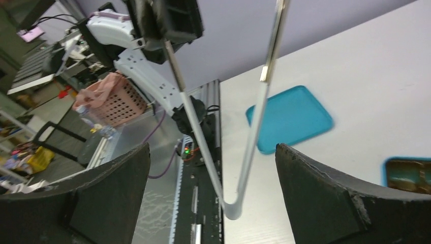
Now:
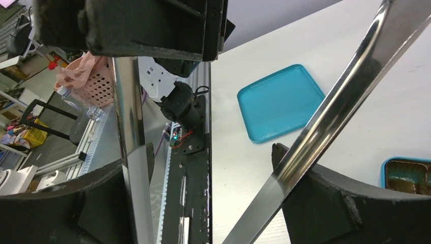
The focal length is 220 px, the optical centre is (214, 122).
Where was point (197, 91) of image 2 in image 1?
[208, 109]
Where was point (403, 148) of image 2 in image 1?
[401, 153]
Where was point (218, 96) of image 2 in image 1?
[227, 115]
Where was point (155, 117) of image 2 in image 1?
[165, 136]
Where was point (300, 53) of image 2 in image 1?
[304, 76]
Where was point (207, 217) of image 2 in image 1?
[219, 223]
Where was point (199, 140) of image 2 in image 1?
[210, 152]
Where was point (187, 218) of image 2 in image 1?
[199, 225]
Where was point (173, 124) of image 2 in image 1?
[185, 140]
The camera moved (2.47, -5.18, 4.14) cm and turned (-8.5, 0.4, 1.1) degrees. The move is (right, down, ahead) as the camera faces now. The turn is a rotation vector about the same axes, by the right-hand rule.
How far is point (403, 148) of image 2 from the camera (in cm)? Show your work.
Match in image 1: (401, 153)
Lens distortion: small
Corrected for the turn = (401, 153) rotated by (8.5, -0.4, -1.1) degrees = (397, 117)
Disparity in y = 117 - 148 = -31 px
Pixels from centre = 117 - 122 = -5 px
Depth = (focal length * move down - pixels from centre * move ahead) / disparity = (220 * (-5.18) - (-5) * 4.14) / (-31) = (-1139.6 - (-20.7)) / (-31) = -1118.9 / (-31) = 36.1 cm
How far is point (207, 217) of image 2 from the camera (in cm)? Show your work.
Match in image 1: (219, 223)
Lens distortion: small
Corrected for the turn = (219, 223) rotated by (8.5, -0.4, -1.1) degrees = (219, 186)
Disparity in y = 186 - 217 = -31 px
Pixels from centre = 186 - 122 = 64 px
Depth = (focal length * move down - pixels from centre * move ahead) / disparity = (220 * (-5.18) - 64 * 4.14) / (-31) = (-1139.6 - 264.96) / (-31) = -1404.56 / (-31) = 45.3 cm
